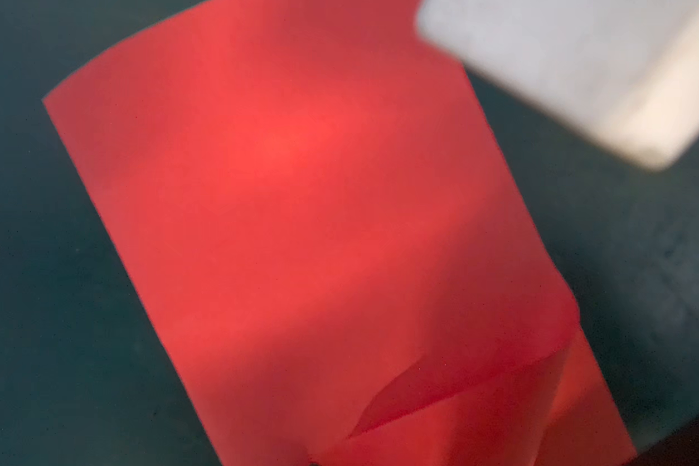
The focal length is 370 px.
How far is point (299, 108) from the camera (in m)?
0.10
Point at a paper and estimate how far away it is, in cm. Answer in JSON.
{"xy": [358, 301], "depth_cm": 9.6}
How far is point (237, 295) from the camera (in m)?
0.10
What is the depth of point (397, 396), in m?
0.10
